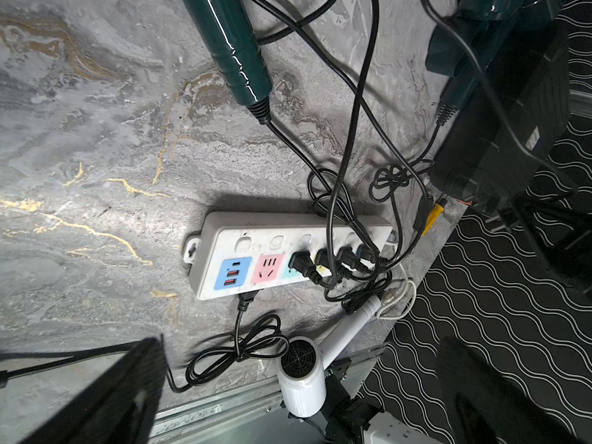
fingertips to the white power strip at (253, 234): 188 mm
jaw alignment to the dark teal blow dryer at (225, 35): left 48 mm, up 87 mm
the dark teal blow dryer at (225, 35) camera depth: 182 mm
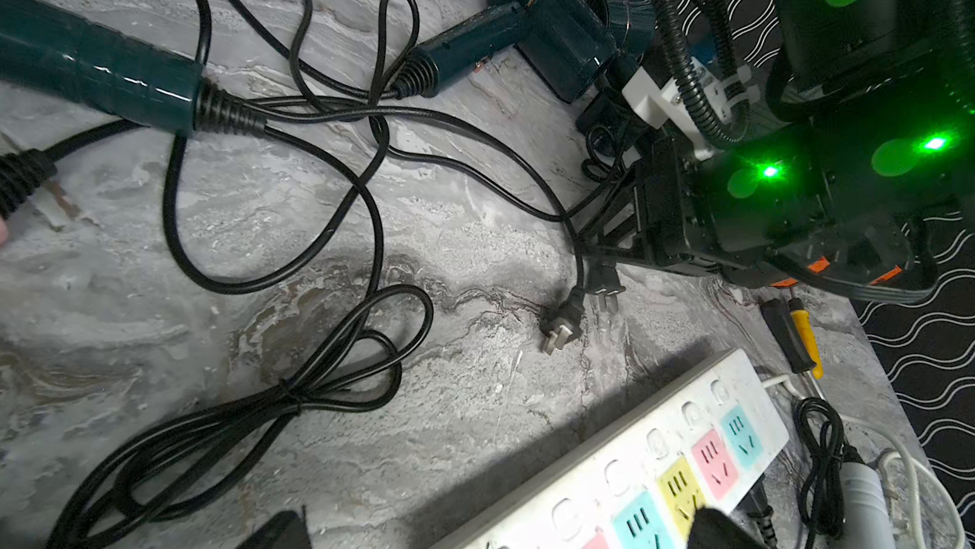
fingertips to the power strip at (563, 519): 119 mm
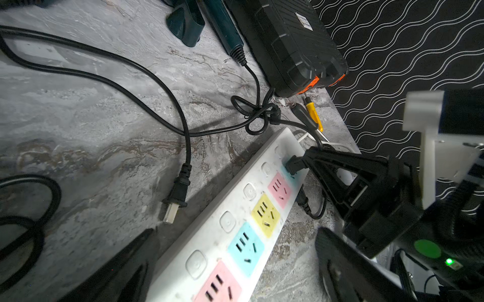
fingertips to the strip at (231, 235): 65 mm
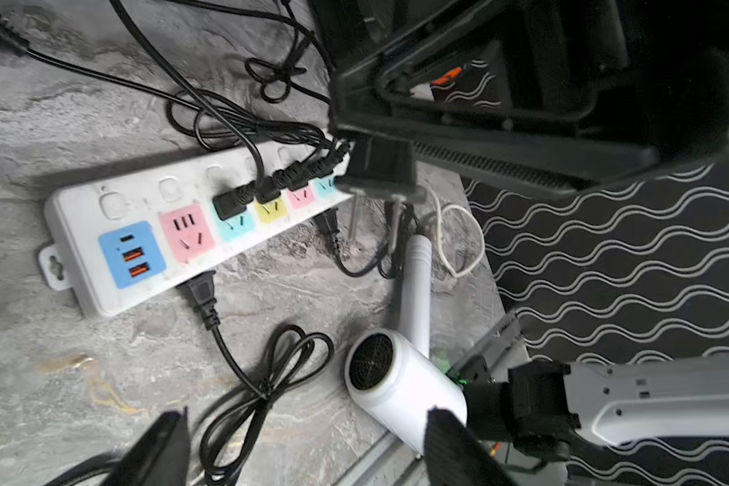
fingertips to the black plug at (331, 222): 320 mm
